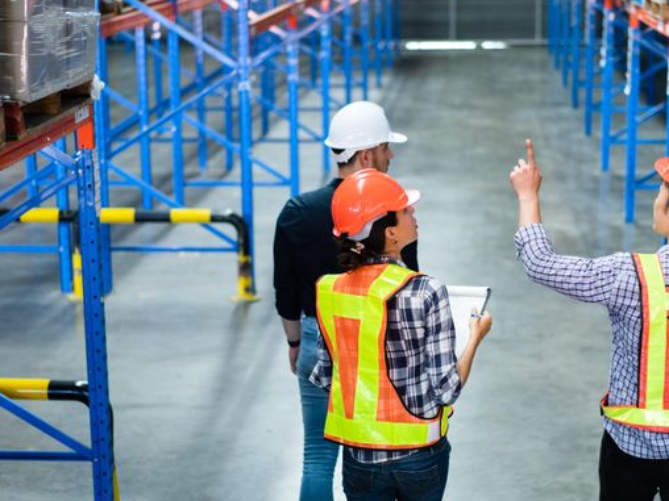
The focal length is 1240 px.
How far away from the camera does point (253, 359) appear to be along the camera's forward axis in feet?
28.3

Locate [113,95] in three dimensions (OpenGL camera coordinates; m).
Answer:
(-2.08, 1.47, -11.77)

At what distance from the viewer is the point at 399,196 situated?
13.3 feet

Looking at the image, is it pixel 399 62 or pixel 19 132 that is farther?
pixel 399 62

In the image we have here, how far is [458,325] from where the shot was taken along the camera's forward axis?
4.28 m

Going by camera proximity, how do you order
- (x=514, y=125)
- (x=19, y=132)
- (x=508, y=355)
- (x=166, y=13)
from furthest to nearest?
(x=514, y=125), (x=166, y=13), (x=508, y=355), (x=19, y=132)

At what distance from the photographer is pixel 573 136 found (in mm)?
18003

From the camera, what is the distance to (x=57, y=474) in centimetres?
671

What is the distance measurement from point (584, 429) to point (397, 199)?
3.68m

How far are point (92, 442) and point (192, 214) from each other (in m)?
3.99

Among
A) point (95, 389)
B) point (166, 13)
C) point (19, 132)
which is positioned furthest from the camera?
point (166, 13)

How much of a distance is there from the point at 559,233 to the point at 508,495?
20.1 ft

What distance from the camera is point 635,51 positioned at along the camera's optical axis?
12.6 metres

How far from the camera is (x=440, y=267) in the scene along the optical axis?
1093 centimetres

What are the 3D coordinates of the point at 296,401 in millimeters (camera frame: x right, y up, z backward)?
(-235, -948, -7765)

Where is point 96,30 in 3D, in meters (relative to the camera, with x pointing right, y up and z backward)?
(-1.07, 0.99, -5.61)

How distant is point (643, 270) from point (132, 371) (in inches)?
199

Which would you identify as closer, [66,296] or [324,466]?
[324,466]

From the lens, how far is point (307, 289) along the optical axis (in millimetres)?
4972

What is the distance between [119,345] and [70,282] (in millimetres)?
1393

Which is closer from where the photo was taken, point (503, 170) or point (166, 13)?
point (166, 13)

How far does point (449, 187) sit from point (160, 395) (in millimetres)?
7154

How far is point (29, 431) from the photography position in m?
7.37
